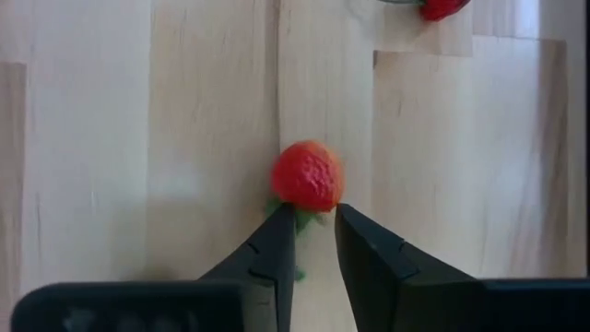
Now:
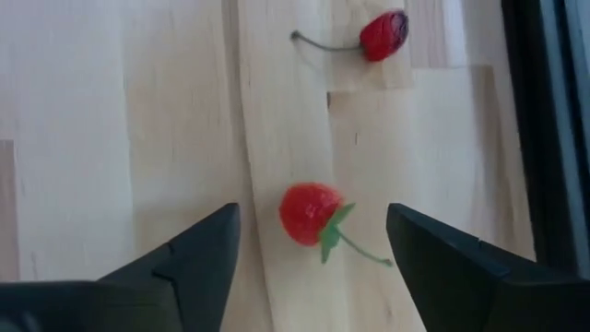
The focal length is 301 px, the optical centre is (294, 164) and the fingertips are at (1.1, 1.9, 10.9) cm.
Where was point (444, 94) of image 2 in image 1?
[506, 68]
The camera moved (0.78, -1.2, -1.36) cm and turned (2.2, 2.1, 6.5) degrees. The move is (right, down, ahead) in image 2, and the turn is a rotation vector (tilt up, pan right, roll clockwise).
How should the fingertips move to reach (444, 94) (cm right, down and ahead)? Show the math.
Same point in image 1: (506, 68)
Lens distortion: small
With the camera's turn undone = (506, 68) rotated by (-2.2, -2.1, -6.5) degrees = (476, 61)
Parallax in y = 61 - 94 = -33 px
Pixels from centre = 61 - 164 = -103 px
Depth = (focal length × move down - pixels from centre × move ahead) / parallax = (301 × (-1.2) - (-103) × (-1.36)) / (-33) = (-361.2 - 140.08) / (-33) = -501.28 / (-33) = 15.2 cm
Right of the camera = (x - centre x) × depth / focal length = (444 - 294) × 15.2 / 301 = 7.6 cm
Down from the camera = (y - centre y) × depth / focal length = (94 - 164) × 15.2 / 301 = -3.5 cm
From the fingertips = (right, down, depth) - fingertips = (7.6, -3.5, 15.2) - (1.1, 1.9, 10.9) = (6.5, -5.4, 4.3) cm
Would closing now pinch that exact spot? no
